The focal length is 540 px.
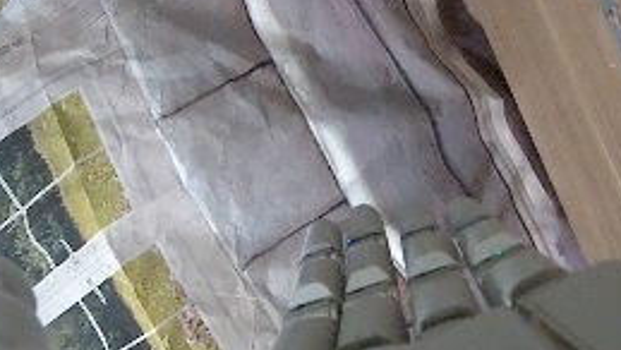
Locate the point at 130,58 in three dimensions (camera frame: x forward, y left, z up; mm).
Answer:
(639, 208, 121)

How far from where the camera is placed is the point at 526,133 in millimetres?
607

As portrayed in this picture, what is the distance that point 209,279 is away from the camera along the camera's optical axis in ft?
1.971

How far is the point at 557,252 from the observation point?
0.575 meters

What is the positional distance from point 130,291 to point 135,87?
212mm

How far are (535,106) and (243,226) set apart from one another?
328mm

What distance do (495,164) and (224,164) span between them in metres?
0.308

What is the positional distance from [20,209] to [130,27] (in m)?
0.233

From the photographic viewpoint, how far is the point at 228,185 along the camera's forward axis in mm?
597

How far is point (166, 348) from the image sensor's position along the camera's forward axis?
583 mm

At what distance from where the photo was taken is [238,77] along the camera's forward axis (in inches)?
24.46

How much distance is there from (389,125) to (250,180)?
164mm

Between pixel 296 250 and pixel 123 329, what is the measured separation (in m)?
0.211

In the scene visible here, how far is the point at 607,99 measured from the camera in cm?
37.6

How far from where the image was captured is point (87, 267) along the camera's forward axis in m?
0.600

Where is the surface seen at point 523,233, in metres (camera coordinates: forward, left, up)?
(0.590, -0.237, -0.062)

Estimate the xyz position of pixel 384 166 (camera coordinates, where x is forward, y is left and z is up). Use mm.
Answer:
(605, -84, 6)

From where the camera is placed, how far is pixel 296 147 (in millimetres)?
597
